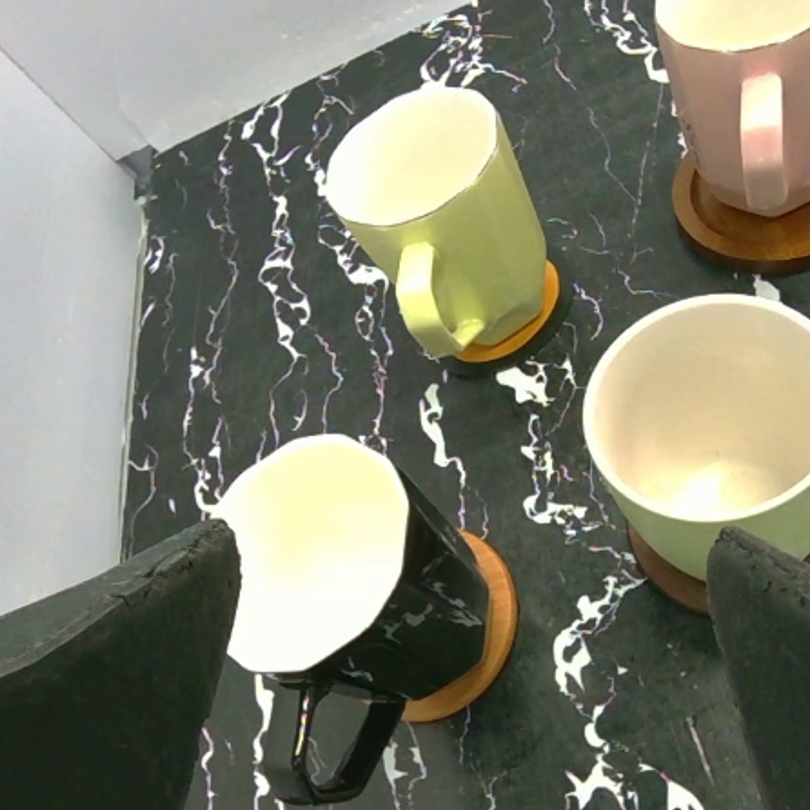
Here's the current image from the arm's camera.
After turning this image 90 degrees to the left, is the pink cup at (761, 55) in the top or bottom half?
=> top
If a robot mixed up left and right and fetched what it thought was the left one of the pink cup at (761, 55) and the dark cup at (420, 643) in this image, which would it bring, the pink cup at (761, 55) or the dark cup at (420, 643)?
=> the pink cup
